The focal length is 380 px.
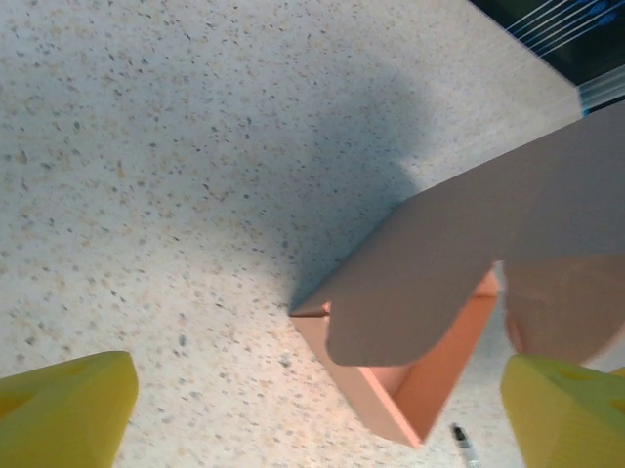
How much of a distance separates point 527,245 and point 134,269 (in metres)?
0.176

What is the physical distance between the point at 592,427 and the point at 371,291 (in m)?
0.124

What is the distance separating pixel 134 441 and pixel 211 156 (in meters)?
0.154

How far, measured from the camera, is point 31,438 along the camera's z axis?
62 mm

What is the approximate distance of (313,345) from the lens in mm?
234

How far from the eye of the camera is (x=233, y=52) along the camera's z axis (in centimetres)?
25.2

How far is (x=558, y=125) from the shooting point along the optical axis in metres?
0.596

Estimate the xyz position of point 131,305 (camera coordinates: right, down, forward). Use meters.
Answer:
(-0.089, 0.035, 0.185)

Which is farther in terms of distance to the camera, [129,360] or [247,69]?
[247,69]

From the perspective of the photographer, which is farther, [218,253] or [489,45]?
[489,45]

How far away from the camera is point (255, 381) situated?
21.5cm

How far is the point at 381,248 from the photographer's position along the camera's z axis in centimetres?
23.7

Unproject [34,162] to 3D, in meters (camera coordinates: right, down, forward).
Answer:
(-0.128, -0.033, 0.173)

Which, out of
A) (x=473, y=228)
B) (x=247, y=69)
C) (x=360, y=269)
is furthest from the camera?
(x=247, y=69)

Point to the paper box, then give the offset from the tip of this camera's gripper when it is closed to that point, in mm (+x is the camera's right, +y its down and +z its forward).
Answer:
(420,332), offset (39, 3, 49)

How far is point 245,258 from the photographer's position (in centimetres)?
22.7

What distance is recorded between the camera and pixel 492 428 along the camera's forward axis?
1.100ft

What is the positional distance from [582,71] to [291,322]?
2.481ft
